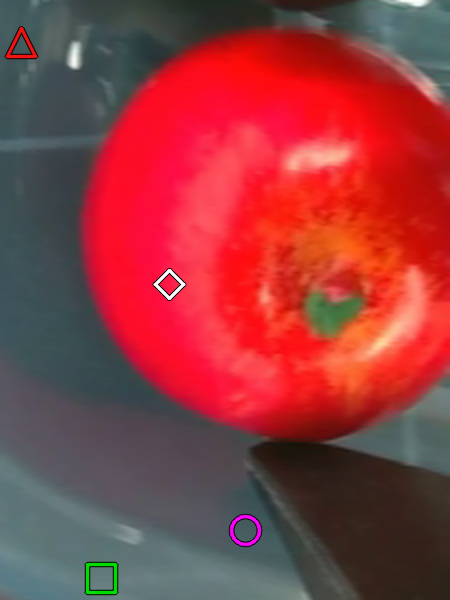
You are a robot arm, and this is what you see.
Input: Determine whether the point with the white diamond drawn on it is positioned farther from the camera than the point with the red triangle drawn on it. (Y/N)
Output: N
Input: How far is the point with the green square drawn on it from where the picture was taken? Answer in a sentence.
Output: The camera sees the point with the green square drawn on it at a depth of 20.4cm.
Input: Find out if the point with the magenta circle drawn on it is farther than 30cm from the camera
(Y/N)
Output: N
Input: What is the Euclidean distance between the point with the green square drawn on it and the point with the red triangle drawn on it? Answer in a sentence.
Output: The distance separating the point with the green square drawn on it and the point with the red triangle drawn on it is roughly 13.5cm.
